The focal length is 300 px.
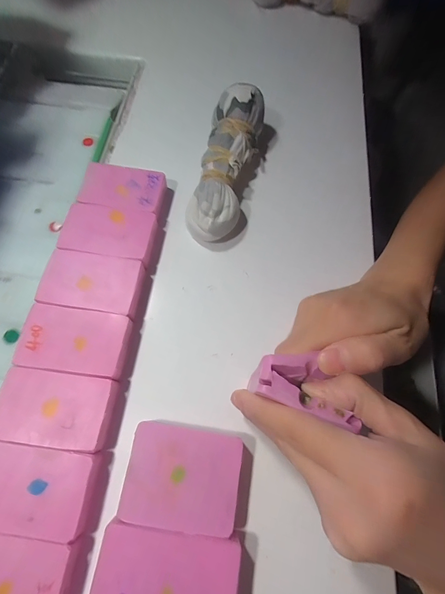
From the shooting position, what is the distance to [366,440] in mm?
124

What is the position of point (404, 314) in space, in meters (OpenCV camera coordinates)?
(0.104, 0.010, 0.169)

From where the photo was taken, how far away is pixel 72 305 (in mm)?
214

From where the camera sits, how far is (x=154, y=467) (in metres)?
0.18

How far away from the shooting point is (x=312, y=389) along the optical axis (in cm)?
15.1

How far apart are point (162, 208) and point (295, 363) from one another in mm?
176

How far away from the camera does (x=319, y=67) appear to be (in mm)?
461

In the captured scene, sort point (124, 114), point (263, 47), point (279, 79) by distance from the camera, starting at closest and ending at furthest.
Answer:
point (124, 114)
point (263, 47)
point (279, 79)

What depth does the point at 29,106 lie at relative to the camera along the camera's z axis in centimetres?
30.2

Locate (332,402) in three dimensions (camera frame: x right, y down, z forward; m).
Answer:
(0.054, 0.052, 0.147)

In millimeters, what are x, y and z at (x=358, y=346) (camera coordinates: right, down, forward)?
(70, 26, 152)

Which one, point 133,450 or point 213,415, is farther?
point 213,415

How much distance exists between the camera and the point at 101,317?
21.2cm

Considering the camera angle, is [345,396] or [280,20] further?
[280,20]

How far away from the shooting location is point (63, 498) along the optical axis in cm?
17.2

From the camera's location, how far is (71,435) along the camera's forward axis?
0.18 m

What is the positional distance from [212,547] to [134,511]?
0.05 meters

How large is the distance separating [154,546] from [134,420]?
71 mm

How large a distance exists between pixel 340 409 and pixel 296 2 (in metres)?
0.49

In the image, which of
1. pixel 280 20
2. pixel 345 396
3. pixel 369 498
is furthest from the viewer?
pixel 280 20

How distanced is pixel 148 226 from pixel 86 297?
7.5 cm

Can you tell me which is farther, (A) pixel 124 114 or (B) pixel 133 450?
(A) pixel 124 114

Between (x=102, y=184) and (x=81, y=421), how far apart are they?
0.19 metres
